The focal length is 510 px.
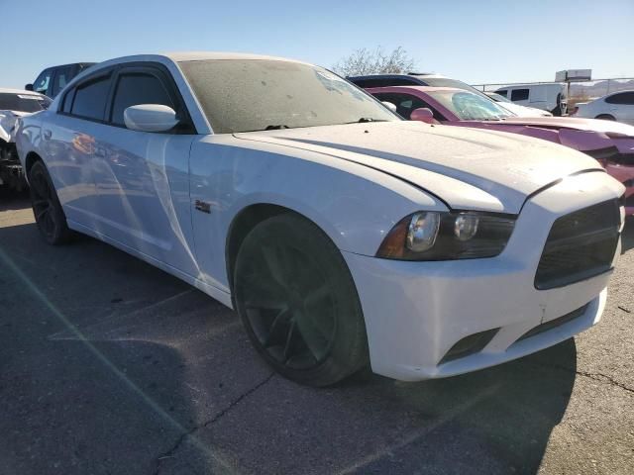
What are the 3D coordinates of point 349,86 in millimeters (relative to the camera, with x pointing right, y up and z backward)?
(245, 1148, -3867)

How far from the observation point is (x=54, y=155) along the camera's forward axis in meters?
4.28

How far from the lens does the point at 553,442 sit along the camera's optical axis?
1979 mm

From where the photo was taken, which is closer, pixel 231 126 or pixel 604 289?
pixel 604 289

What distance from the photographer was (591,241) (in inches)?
82.8

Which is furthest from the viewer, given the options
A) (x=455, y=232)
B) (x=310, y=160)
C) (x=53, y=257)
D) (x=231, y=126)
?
(x=53, y=257)

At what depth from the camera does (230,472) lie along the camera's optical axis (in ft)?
6.19

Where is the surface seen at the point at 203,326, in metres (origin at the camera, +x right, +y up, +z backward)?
(-0.69, -0.54, -3.08)

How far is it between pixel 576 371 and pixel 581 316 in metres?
0.32

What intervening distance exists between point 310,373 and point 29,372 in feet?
4.86

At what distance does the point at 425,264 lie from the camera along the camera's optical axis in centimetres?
186

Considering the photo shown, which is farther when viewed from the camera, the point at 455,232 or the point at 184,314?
the point at 184,314

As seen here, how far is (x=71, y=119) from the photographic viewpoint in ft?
13.5

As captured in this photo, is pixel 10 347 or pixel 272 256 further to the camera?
pixel 10 347

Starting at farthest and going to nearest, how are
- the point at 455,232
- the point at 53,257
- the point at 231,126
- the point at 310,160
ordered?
the point at 53,257 → the point at 231,126 → the point at 310,160 → the point at 455,232

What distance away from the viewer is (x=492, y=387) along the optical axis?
92.8 inches

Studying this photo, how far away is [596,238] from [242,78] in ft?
7.21

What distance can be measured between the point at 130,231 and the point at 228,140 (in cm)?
123

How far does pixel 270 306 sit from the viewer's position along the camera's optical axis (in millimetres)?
2508

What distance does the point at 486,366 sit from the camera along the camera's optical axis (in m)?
1.98

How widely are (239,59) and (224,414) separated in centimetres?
231

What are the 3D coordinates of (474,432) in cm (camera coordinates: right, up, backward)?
(63, -79, -205)

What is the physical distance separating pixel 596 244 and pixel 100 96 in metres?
3.52
